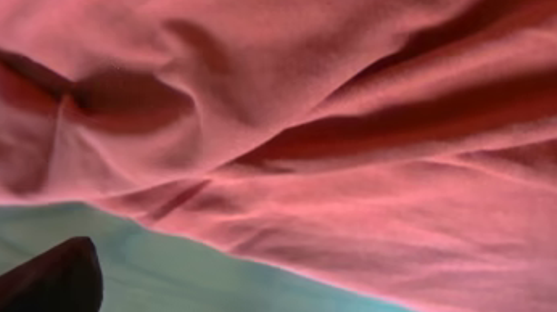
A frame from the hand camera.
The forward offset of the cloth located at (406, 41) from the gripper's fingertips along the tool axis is 9.9cm.
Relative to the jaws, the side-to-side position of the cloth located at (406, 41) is 1.8cm right.
